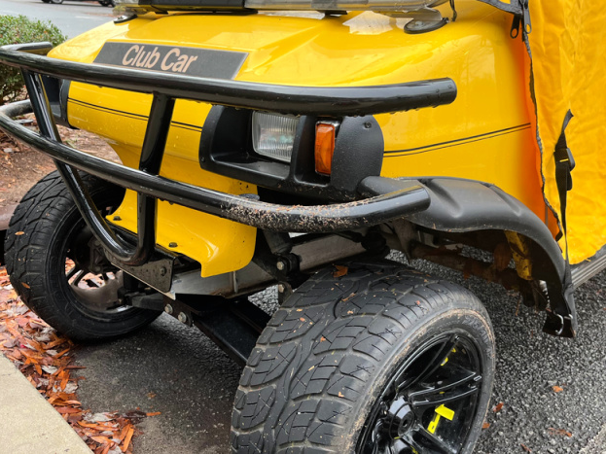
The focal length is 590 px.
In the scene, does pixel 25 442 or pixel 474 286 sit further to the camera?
pixel 474 286

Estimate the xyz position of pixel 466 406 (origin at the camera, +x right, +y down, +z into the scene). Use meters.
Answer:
(0.60, 0.66, 2.17)

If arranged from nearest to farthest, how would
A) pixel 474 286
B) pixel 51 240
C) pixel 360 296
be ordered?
pixel 360 296
pixel 51 240
pixel 474 286

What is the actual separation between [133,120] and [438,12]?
1128 millimetres

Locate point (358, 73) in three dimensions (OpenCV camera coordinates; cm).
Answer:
(16, -44, 170)

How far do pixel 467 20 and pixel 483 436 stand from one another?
67.6 inches

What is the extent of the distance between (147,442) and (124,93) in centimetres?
143

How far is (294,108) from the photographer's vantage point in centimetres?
147

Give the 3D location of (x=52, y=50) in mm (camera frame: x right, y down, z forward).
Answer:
(-1154, -814, 2701)

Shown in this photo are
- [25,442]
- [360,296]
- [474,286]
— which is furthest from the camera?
[474,286]

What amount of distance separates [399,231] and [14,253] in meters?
1.84

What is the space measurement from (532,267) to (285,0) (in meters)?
1.37

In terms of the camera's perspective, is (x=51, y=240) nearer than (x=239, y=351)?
No

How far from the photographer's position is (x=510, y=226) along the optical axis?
1899 mm

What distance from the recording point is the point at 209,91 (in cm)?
153

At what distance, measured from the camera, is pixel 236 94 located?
1.50 m

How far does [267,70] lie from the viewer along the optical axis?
1.85 meters

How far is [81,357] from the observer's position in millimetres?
3029

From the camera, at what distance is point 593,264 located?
103 inches

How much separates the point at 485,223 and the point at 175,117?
1.08 metres

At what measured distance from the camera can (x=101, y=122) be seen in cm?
231

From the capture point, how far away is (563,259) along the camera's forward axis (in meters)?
2.19

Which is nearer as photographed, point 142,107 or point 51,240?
point 142,107
